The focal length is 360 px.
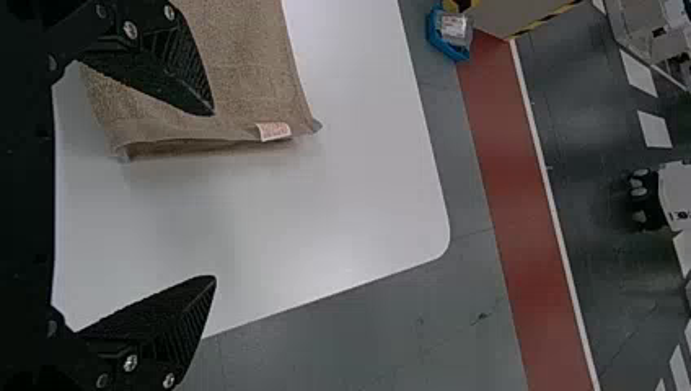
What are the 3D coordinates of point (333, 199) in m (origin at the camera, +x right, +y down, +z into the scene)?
(-0.017, 0.005, 0.344)

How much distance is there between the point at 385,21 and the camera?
0.449 metres

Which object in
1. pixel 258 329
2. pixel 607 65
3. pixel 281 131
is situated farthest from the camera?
pixel 607 65

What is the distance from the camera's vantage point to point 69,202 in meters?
0.217

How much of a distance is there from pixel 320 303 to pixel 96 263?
3.533ft

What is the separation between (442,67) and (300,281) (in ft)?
6.524

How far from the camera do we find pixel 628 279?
3.254 metres

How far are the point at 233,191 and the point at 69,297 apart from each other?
0.123 metres

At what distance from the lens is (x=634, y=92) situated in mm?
5126

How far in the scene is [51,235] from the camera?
0.320 feet

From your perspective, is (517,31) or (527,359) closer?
(527,359)

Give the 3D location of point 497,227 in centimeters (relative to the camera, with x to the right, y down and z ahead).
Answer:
(85.6, 19.4, 205.3)

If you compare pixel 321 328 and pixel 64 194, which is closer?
pixel 64 194

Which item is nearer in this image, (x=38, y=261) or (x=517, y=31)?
(x=38, y=261)

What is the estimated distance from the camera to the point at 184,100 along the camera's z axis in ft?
0.579

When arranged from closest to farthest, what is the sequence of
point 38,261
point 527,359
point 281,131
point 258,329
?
point 38,261
point 281,131
point 258,329
point 527,359

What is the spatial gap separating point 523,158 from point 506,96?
450mm

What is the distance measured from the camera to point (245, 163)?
29.5cm

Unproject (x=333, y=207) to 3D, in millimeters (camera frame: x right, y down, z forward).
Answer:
(-17, 13, 342)

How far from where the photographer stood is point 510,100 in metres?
2.500

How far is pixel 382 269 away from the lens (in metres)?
0.364

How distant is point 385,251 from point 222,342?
85.1cm

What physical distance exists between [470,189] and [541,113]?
1372 millimetres
